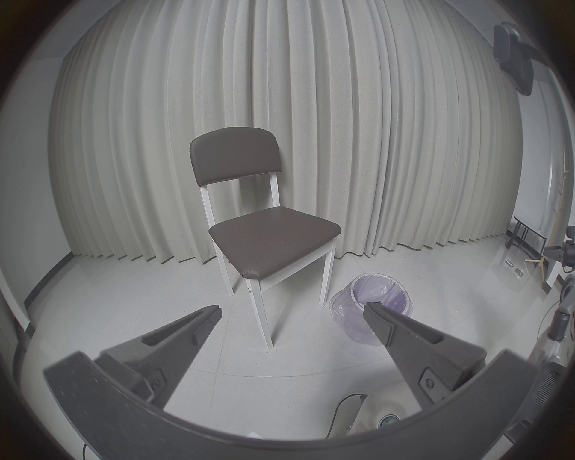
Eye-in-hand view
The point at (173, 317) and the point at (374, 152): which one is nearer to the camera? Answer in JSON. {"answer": "point at (173, 317)"}
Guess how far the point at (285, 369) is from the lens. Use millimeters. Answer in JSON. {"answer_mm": 458}
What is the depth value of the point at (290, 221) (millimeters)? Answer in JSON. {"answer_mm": 563}
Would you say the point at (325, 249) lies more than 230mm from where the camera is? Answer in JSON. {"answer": true}
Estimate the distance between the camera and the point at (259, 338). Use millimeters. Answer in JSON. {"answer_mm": 574}
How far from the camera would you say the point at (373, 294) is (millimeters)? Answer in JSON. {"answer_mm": 592}
